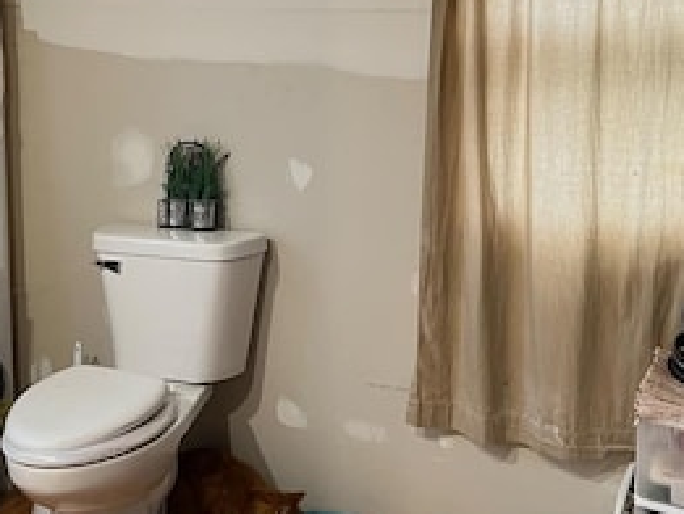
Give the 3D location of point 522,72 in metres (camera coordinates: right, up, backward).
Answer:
(0.42, 0.44, -3.02)

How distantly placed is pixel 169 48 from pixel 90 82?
0.89 feet

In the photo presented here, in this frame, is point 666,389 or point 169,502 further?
point 169,502

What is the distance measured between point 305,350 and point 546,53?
1026 millimetres

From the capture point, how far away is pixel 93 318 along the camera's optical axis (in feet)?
11.9

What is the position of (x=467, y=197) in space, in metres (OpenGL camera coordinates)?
(0.30, 0.15, -3.14)

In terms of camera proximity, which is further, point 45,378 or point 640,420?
point 45,378

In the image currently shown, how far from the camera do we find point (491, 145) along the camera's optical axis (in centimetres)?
309

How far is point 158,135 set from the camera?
11.3 feet

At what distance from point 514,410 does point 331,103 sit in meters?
0.89

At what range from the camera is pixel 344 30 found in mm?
3201

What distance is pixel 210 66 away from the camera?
11.0 ft

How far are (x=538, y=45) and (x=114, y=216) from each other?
1.29 metres

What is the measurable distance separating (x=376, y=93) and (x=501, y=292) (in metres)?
0.58

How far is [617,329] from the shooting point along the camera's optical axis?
308 cm

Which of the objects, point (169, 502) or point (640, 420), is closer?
point (640, 420)

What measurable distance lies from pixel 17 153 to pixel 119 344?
0.69 metres

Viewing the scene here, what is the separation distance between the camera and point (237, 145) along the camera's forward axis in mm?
3378

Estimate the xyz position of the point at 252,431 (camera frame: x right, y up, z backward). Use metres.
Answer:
(-0.25, -0.48, -3.54)

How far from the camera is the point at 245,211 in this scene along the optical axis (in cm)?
341

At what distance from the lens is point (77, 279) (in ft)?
11.9
